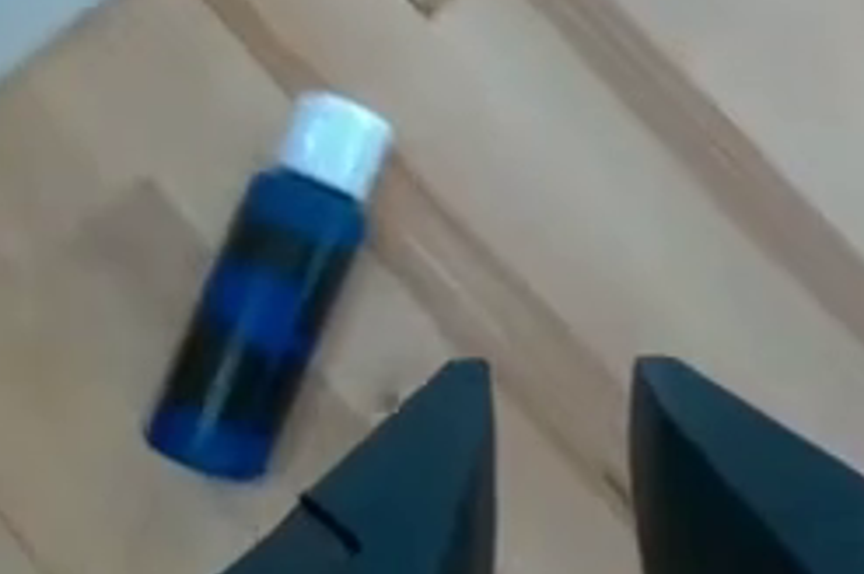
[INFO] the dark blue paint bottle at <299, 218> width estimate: 0.031 m
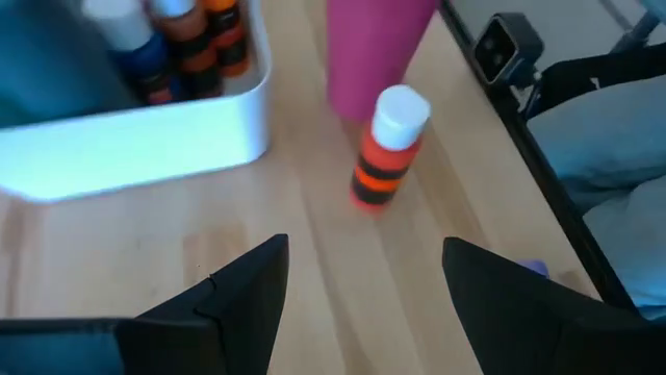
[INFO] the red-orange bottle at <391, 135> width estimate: 0.030 m
